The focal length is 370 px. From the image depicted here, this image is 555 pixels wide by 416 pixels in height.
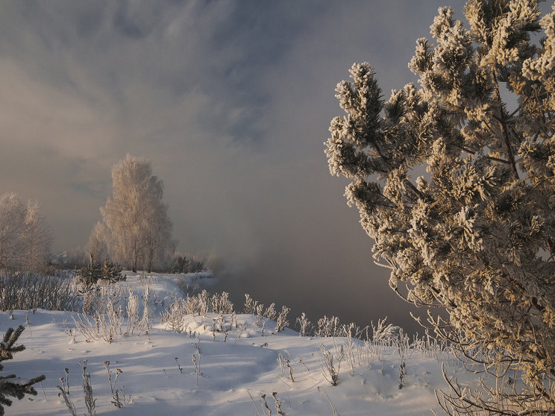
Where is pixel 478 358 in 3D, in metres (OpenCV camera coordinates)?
(2.03, 1.58, 4.09)

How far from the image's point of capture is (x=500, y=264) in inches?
108

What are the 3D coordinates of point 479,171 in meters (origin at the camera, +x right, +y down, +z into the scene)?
(1.43, -0.25, 2.98)

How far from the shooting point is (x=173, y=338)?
20.2ft

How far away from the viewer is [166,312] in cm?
1133

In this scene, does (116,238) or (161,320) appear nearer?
(161,320)

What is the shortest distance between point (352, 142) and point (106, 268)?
19.4 m

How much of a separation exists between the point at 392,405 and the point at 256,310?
7.48m

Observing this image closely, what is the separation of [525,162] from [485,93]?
1.87 ft

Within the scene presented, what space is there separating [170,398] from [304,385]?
162 cm

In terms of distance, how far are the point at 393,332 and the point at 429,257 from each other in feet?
23.1

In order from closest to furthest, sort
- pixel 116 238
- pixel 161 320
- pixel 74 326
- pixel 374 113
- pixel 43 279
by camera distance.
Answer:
pixel 374 113 → pixel 74 326 → pixel 161 320 → pixel 43 279 → pixel 116 238

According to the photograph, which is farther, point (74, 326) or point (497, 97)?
point (74, 326)

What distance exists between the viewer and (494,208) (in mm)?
2633

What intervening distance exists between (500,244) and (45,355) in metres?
5.65

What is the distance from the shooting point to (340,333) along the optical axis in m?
9.22

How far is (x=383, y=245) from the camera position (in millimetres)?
3224

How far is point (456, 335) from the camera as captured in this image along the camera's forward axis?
12.5ft

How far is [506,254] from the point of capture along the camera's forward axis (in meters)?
2.72

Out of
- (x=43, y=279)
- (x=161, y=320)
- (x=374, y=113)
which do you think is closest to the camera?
(x=374, y=113)

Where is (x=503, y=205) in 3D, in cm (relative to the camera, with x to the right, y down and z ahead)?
(144, 0, 268)

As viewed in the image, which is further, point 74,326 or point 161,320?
point 161,320

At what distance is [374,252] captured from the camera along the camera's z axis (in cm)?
323
